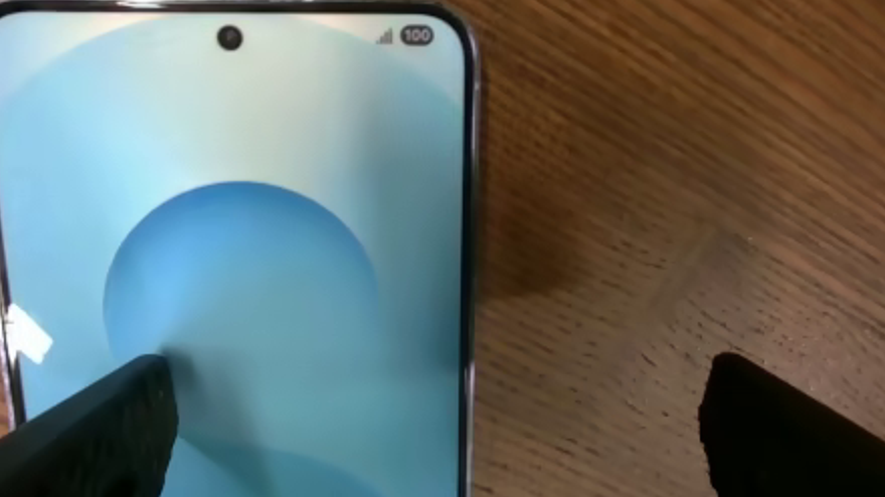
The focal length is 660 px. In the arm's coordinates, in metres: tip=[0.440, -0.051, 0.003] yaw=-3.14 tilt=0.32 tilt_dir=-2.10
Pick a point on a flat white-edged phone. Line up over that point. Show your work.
Flat white-edged phone: pixel (222, 198)
Spot straight below the gripper: (427, 358)
Error right in the picture ~ -0.031 m
Error up in the picture ~ 0.027 m
Picture right, in the arm's axes = (cos(yaw), sin(yaw)) = (cos(-3.14), sin(-3.14)) = (-1.000, -0.002)
Picture up, in the arm's axes = (-sin(yaw), cos(yaw)) = (0.002, -1.000)
Move = error right * picture right + error up * picture up = -0.031 * (-1.000, -0.002) + 0.027 * (0.002, -1.000) = (0.031, -0.027) m
Goal = tip + move = (0.440, -0.051) + (0.031, -0.027) = (0.471, -0.078) m
Length of the move = sqrt(0.031**2 + (-0.027)**2) = 0.041 m
Lined up before the move (within 0.02 m)? 0.041 >= 0.02, so no
